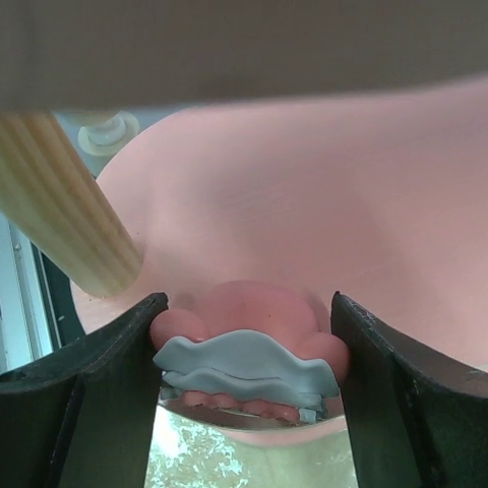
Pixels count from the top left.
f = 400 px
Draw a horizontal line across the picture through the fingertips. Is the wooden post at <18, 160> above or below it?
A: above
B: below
A
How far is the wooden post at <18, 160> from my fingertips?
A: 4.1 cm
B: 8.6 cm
B
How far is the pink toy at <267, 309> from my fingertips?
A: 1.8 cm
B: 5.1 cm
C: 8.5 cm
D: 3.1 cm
D
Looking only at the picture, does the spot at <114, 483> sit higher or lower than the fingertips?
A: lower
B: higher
A
